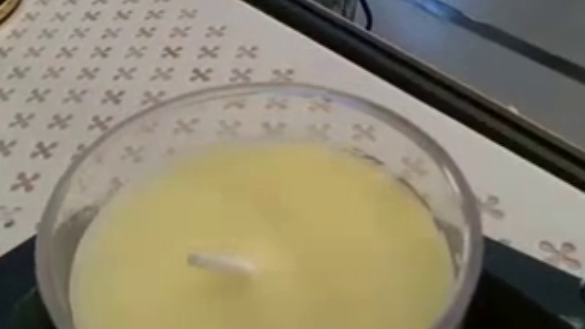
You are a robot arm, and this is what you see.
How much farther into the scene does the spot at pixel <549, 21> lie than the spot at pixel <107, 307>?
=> 187.9 centimeters
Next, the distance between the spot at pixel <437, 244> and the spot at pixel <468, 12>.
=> 204.0 centimeters
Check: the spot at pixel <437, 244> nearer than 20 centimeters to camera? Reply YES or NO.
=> YES
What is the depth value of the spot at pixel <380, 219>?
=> 9.1 centimeters
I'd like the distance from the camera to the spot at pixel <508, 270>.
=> 8.5 centimeters
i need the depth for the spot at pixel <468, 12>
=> 199.9 centimeters
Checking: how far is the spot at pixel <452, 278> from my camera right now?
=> 8.4 centimeters
